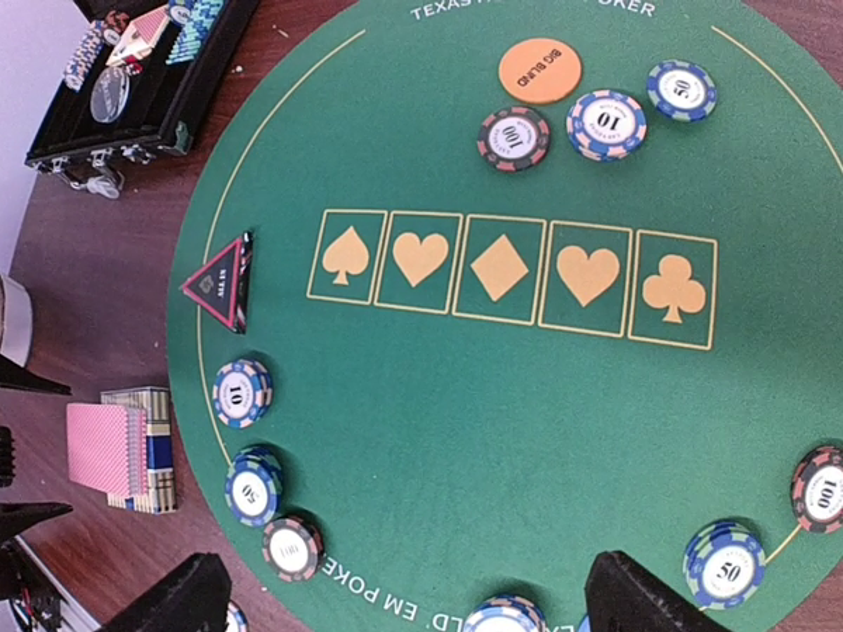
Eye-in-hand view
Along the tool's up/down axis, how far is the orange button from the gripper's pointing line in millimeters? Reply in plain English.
Estimate: 131 mm up.
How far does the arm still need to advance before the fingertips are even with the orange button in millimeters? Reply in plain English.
Still 222 mm.
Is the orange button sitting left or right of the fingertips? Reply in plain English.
Hmm, right.
